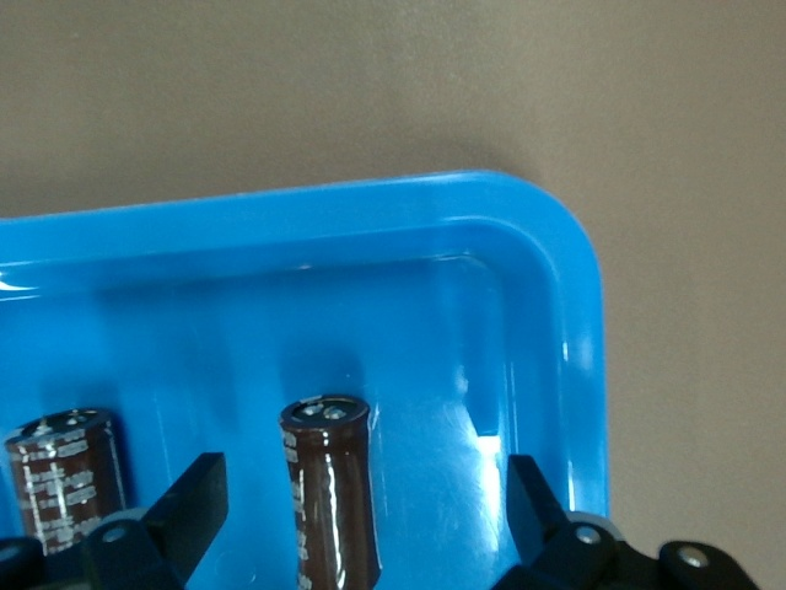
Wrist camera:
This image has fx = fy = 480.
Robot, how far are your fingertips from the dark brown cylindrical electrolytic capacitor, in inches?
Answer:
1.0
